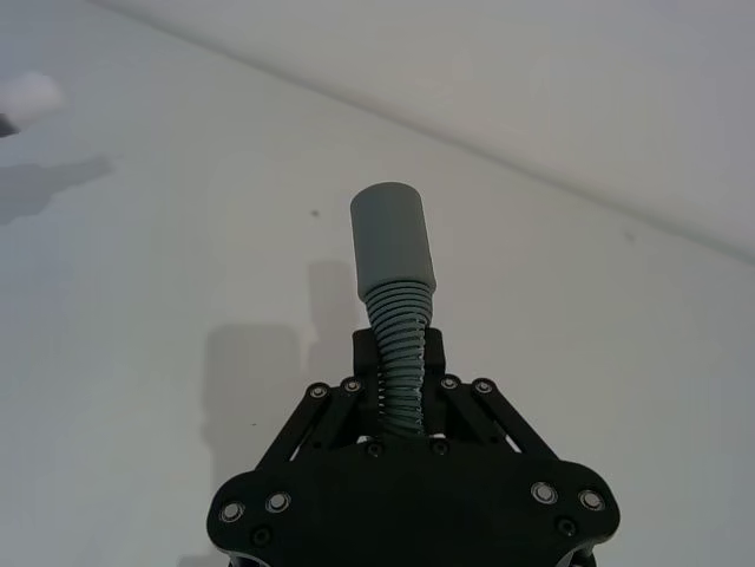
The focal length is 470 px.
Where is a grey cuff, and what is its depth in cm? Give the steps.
Position in the image: (392, 236)
Edge pixels: (354, 244), (427, 234)
Span in the image = sqrt((427 - 354)**2 + (244 - 234)**2) = 74 px
Actual span ~ 2.8 cm
Depth = focal length * actual span / span in the image = 470 * 2.8 / 74 = 17.8 cm
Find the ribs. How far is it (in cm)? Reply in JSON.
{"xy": [398, 320], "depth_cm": 16.3}
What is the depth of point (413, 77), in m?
0.377
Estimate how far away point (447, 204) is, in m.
0.314
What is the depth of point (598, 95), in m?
0.338
